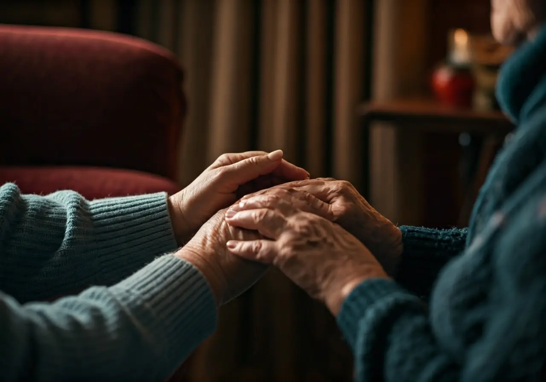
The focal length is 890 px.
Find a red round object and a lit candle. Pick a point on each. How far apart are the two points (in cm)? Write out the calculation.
Red round object: at (454, 85), depth ≈ 170.8 cm
Lit candle: at (459, 48), depth ≈ 175.5 cm
Offset across the image ≈ 8.3 cm
Depth offset = 175.5 - 170.8 = 4.7 cm
Total distance = √(offset across the image² + depth offset²) = √(8.3² + 4.7²) = 9.5 cm
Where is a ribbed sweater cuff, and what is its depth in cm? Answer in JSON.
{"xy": [171, 306], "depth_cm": 82.4}
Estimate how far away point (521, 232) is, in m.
0.676
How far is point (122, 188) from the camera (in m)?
1.170
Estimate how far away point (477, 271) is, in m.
0.713
